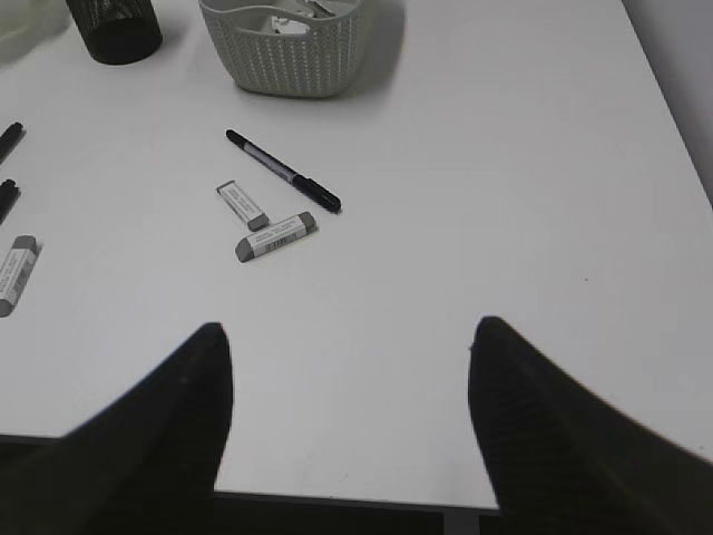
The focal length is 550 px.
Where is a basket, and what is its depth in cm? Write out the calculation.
Pixel: (299, 57)
Endpoints: (215, 49), (365, 49)
Size in the image = 365 - 215 = 150 px
Actual size ≈ 13.8 cm
Depth = focal length * actual size / size in the image = 550 * 13.8 / 150 = 50.6 cm
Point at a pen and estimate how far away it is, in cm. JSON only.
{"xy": [284, 169], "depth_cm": 46.3}
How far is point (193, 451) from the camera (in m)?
0.096
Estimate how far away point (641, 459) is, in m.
0.070
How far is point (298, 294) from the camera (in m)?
0.398
